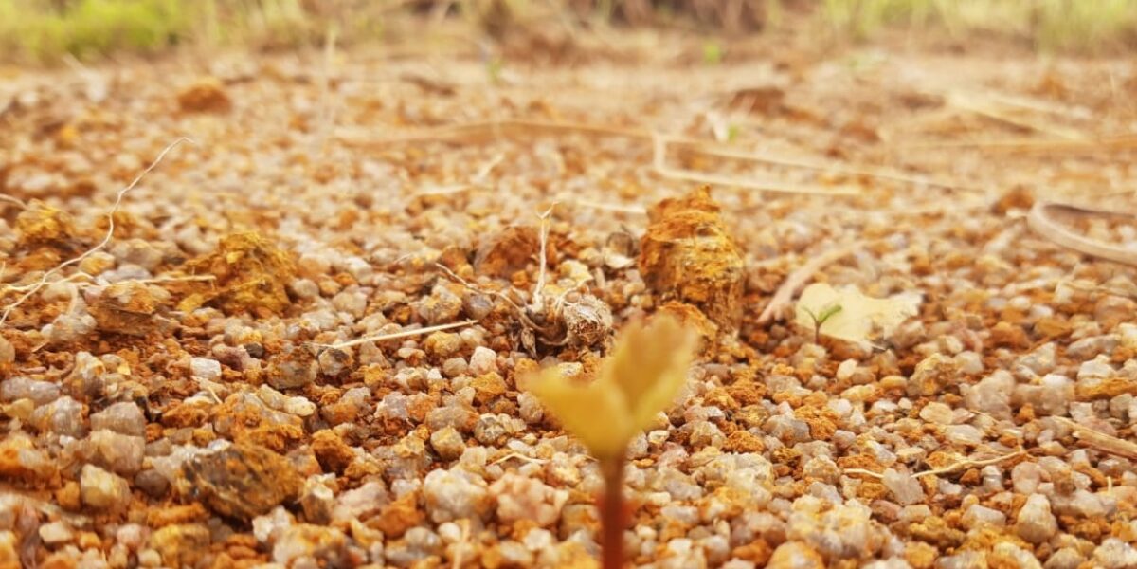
Do you think the dry twig @ (x=396, y=335) or the thin dry root @ (x=650, y=137) is closer to the camera? Answer in a sentence.
=> Between the dry twig @ (x=396, y=335) and the thin dry root @ (x=650, y=137), the one more in the foreground is the dry twig.
what depth is the small stick on ground @ (x=735, y=181) at
Give it in inches. Answer in a sentence.
=> As far as I can tell, the small stick on ground @ (x=735, y=181) is 11.4 inches from the camera.
Straight-line distance, the thin dry root @ (x=650, y=137) to the dry twig @ (x=396, y=335), in inches? Answer in a sentence.
=> The vector from the thin dry root @ (x=650, y=137) to the dry twig @ (x=396, y=335) has a length of 5.2 inches.
